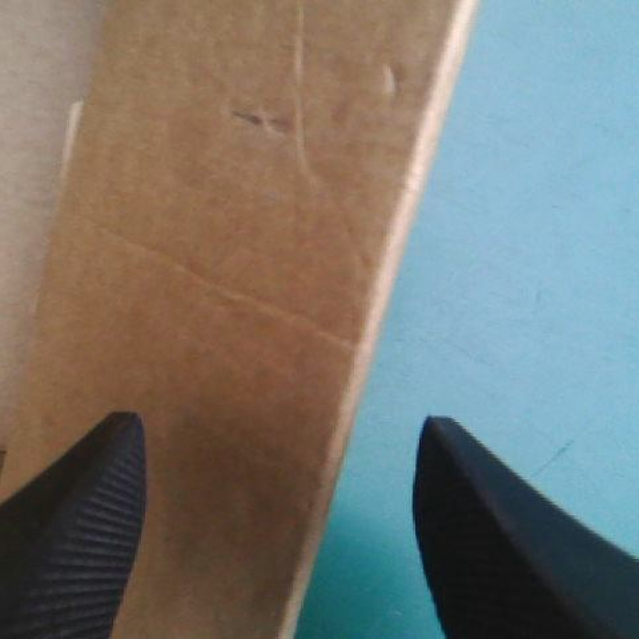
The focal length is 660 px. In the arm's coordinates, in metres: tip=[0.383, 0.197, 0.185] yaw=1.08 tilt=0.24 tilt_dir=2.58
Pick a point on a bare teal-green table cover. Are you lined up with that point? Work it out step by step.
Bare teal-green table cover: at (569, 268)
Spot straight below the gripper: (273, 352)
Error right in the image ≈ 0.095 m
Error up in the image ≈ 0.029 m
Image right, in the arm's axes = (cos(yaw), sin(yaw)) = (cos(1.08), sin(1.08)) = (0.471, 0.882)
Image up, in the arm's axes = (-sin(yaw), cos(yaw)) = (-0.882, 0.471)
Move = error right × image right + error up × image up = 0.095 × (0.471, 0.882) + 0.029 × (-0.882, 0.471) = (0.019, 0.097) m
New position = tip + move = (0.383, 0.197) + (0.019, 0.097) = (0.402, 0.294) m
Distance to move = √(0.019² + 0.097²) = 0.099 m
Lined up (within 0.02 m)? 0.099 ≥ 0.02, so no
